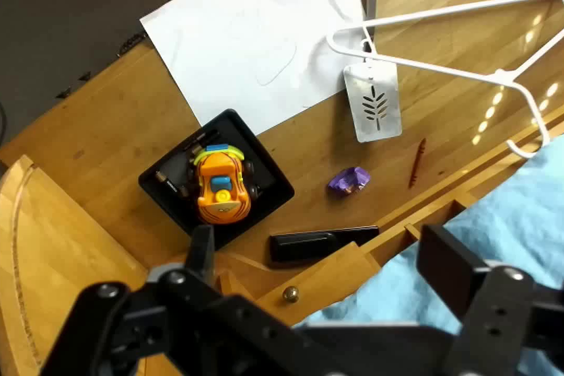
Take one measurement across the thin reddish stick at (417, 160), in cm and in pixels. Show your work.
True size ≈ 9.0 cm
Opposite edges: (410, 187), (424, 138)
Size in pixels = √((424 - 410)² + (187 - 138)²) = 51 px
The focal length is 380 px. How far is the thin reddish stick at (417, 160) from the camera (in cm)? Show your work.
Depth = focal length × true size / size in pixels = 380 × 9.0 / 51 = 67.1 cm
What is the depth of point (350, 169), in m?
0.639
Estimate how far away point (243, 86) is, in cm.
55.7
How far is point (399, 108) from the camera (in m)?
0.576
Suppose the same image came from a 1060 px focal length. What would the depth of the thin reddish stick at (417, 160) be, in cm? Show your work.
Depth = focal length × true size / size in pixels = 1060 × 9.0 / 51 = 187.1 cm
